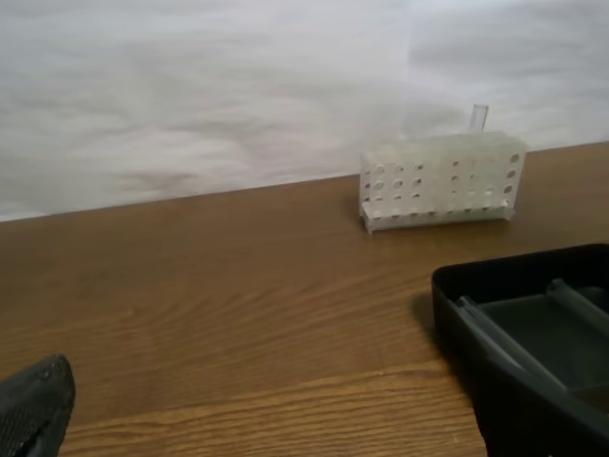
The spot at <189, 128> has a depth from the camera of 58 cm.
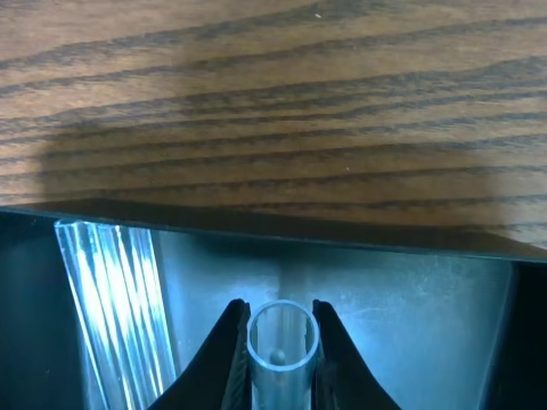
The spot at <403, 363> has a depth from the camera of 14 cm.
